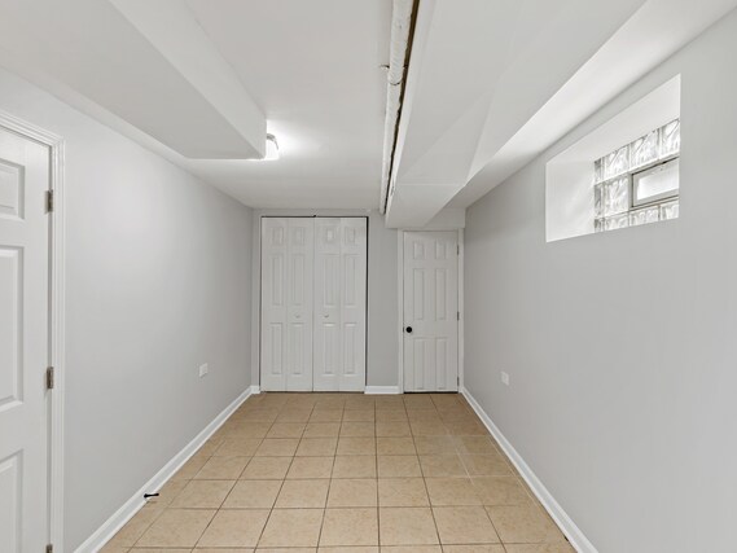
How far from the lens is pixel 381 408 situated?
503 centimetres

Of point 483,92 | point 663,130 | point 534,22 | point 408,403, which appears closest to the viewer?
point 534,22

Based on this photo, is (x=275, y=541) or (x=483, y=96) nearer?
(x=483, y=96)

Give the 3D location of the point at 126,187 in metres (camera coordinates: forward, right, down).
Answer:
(2.71, -1.51, -0.56)

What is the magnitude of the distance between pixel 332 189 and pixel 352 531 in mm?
3041

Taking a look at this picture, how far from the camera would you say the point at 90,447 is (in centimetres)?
234

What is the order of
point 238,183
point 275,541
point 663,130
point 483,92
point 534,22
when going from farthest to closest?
point 238,183, point 275,541, point 663,130, point 483,92, point 534,22

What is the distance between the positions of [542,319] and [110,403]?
9.22ft

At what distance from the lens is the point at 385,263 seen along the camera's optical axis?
18.7 ft

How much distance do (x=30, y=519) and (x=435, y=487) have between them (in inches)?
92.8

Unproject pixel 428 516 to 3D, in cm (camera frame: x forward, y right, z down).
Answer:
(276, 38, 152)

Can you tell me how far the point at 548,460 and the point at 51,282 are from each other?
10.0ft

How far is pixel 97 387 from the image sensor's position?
2408 millimetres

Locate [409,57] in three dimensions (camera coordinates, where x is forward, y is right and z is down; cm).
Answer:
(168, 16, -85)

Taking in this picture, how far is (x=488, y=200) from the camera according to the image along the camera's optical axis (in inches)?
177

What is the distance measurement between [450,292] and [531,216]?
2.51 meters

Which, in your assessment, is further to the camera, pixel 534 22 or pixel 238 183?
pixel 238 183

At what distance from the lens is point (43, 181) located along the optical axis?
6.65 ft

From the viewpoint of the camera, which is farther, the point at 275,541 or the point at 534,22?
the point at 275,541

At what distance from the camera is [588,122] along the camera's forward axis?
2338mm

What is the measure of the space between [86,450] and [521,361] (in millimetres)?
2972

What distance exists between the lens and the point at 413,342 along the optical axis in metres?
5.71

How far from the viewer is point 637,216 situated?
2331 mm
